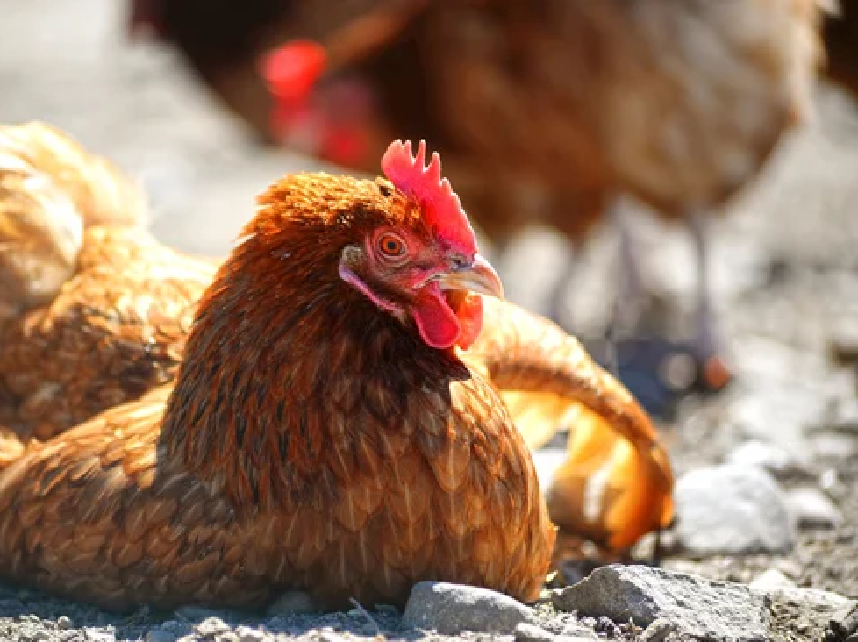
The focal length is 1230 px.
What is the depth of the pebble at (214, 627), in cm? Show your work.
Edge pixels: (195, 633), (226, 622)
Actual span ≈ 7.0 cm
Span in the image = √((226 − 195)² + (633 − 622)²) = 33 px
Depth = focal length × actual span / span in the image = 1230 × 7.0 / 33 = 260.9 cm
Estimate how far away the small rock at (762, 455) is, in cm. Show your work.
Edge pixels: (733, 449), (797, 466)
Actual span ≈ 22.9 cm
Span in the image = √((797 − 733)² + (466 − 449)²) = 66 px
Depth = focal length × actual span / span in the image = 1230 × 22.9 / 66 = 426.8 cm
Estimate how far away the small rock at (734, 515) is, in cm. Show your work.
Edge pixels: (675, 520), (795, 520)
Actual span ≈ 36.5 cm
Span in the image = 795 − 675 = 120 px
Depth = focal length × actual span / span in the image = 1230 × 36.5 / 120 = 374.1 cm
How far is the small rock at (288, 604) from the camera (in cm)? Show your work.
Edge pixels: (266, 612), (315, 607)
Actual span ≈ 11.0 cm
Span in the image = √((315 − 266)² + (612 − 607)²) = 49 px
Depth = focal length × actual span / span in the image = 1230 × 11.0 / 49 = 276.1 cm
